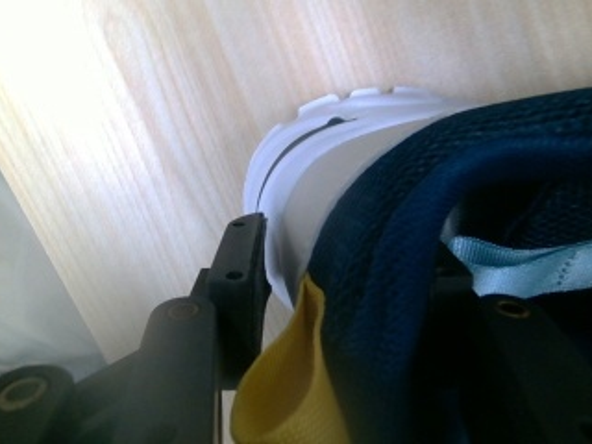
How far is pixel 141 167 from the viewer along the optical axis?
0.157 metres

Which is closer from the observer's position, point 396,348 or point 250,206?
point 396,348

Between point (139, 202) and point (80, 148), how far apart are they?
0.031 metres

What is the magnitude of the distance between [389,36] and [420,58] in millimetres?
13

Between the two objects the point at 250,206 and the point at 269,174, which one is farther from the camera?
the point at 250,206

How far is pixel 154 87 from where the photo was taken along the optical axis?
5.82 inches

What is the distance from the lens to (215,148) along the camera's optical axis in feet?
0.498

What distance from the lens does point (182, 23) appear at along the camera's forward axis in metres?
0.141

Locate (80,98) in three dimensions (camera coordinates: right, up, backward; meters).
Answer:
(-0.083, 0.048, -0.152)

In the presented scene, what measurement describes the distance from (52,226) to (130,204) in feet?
0.125

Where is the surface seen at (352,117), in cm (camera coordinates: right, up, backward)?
(1.7, 3.1, -11.9)

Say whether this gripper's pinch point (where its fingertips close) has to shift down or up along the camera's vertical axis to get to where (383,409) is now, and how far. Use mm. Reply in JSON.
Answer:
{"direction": "down", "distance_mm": 27}

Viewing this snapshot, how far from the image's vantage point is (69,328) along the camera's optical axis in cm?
26.5

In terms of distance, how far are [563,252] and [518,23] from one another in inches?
2.92

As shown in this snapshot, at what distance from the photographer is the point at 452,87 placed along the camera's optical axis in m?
0.137

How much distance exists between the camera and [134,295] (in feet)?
0.569

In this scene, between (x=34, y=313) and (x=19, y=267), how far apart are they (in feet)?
0.106

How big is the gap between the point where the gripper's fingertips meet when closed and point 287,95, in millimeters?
61

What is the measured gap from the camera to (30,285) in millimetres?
258

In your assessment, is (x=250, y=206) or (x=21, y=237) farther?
(x=21, y=237)

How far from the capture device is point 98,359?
0.288 m

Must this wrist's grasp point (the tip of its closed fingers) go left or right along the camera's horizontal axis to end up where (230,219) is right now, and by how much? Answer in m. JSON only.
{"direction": "left", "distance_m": 0.032}

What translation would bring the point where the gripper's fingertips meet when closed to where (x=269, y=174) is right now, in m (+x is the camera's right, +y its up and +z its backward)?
(-0.015, 0.022, -0.018)

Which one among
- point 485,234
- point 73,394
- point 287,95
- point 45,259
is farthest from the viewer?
point 45,259

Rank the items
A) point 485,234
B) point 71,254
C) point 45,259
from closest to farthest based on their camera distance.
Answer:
point 485,234 < point 71,254 < point 45,259

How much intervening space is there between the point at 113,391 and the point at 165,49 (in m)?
0.122

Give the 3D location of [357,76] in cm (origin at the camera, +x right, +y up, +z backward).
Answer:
(2.1, 5.0, -13.9)
